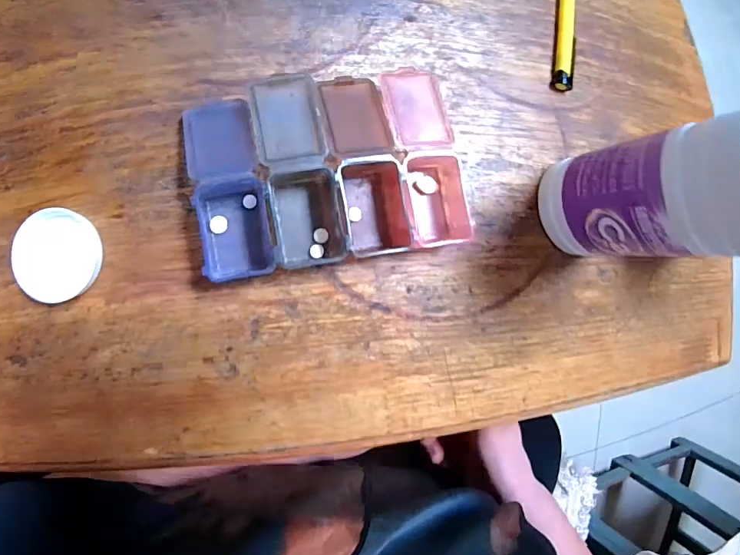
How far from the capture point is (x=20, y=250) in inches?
6.17

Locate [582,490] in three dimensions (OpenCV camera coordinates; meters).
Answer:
(0.343, 0.312, 0.627)

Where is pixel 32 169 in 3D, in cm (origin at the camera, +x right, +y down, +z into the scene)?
(-14.7, -5.3, 16.8)

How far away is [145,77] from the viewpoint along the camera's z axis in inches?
7.16

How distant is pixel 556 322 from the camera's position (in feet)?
0.777

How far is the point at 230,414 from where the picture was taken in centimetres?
19.4

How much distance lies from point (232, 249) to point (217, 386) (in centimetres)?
6.0

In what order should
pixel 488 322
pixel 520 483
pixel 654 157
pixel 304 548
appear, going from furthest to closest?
pixel 520 483
pixel 488 322
pixel 304 548
pixel 654 157

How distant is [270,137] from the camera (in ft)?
0.587

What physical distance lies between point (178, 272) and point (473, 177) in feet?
0.466

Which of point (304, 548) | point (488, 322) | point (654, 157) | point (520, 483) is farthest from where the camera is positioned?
point (520, 483)

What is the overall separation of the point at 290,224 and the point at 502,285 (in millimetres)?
106

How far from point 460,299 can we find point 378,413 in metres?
0.066

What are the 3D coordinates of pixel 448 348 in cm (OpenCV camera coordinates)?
(3.7, 3.3, 22.0)

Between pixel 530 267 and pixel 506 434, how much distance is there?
0.191m

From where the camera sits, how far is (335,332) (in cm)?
20.6

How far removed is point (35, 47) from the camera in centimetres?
16.5

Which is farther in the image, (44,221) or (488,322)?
(488,322)

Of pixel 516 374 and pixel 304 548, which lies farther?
pixel 516 374

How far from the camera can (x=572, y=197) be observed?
20.4cm

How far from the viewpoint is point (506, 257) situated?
228 millimetres

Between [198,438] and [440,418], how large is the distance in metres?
0.114

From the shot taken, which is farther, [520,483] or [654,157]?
[520,483]
